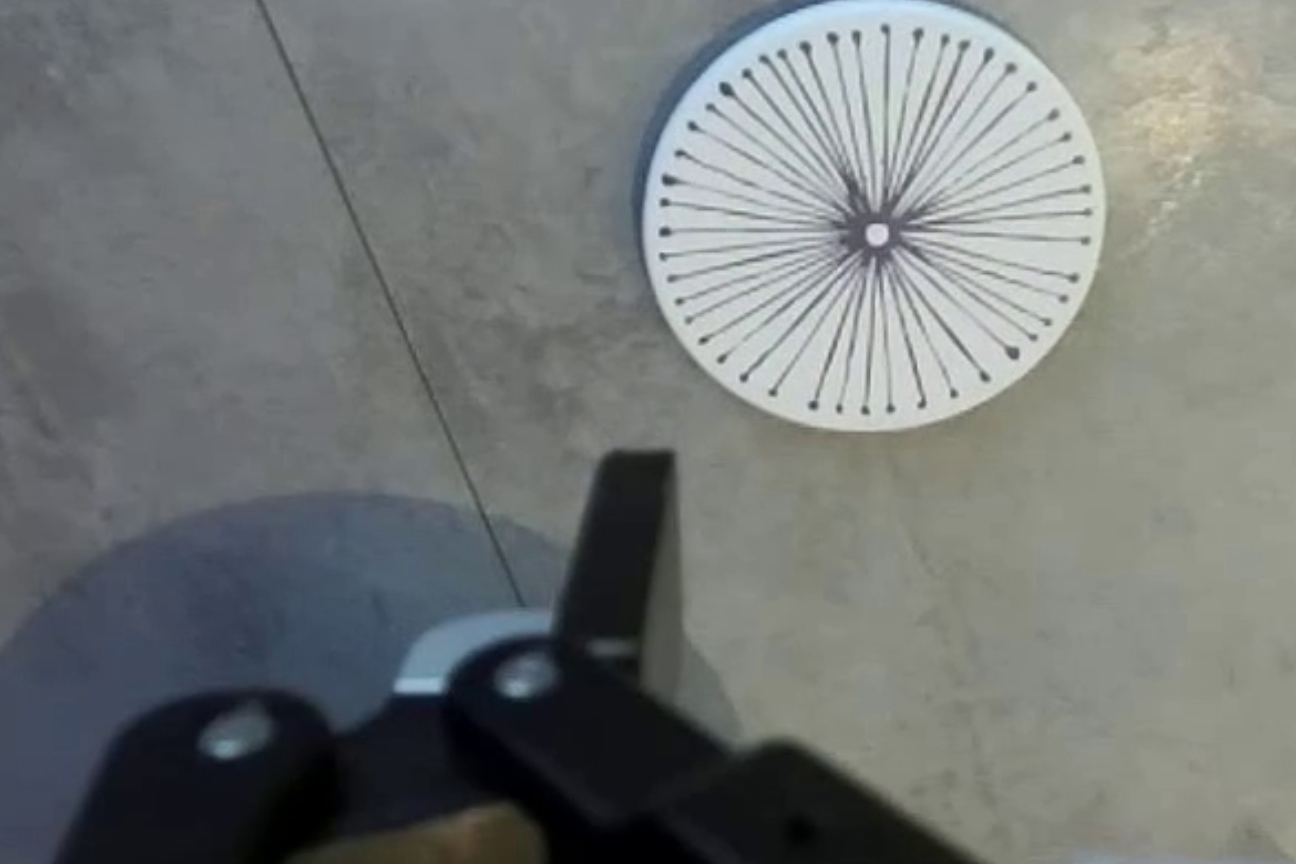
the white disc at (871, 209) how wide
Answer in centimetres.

approximately 10 centimetres

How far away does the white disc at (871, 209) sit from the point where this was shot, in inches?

approximately 14 inches

